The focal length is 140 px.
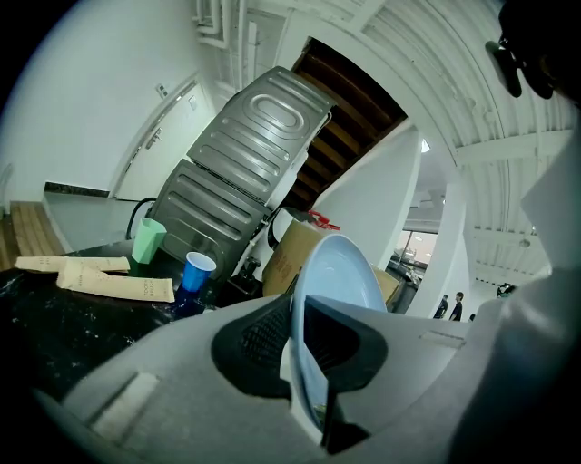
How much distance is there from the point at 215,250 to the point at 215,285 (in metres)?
0.289

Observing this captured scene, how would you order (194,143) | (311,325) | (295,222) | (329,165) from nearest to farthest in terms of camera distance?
(311,325) → (194,143) → (295,222) → (329,165)

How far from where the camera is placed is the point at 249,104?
21.66 inches

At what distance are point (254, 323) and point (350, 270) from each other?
158 millimetres

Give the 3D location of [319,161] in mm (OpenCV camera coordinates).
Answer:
(375, -936, 1802)

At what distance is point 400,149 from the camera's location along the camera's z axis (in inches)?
43.01

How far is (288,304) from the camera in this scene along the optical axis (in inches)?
3.85

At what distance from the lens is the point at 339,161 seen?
1.639 meters

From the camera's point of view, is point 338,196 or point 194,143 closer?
point 194,143

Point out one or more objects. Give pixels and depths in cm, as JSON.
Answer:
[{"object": "plate", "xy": [339, 273], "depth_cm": 17.1}, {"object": "ribbed metal panel", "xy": [244, 163], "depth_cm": 58.9}]

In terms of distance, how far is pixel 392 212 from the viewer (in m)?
0.906

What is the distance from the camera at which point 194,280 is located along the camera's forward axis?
259 millimetres

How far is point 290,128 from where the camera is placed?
0.625 meters

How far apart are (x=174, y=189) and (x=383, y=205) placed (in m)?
1.412

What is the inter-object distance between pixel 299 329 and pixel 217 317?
6.1cm

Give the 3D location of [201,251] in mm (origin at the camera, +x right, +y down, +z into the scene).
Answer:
(-431, 111, 574)

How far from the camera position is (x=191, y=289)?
0.261 metres

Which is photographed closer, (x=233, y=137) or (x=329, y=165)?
(x=233, y=137)
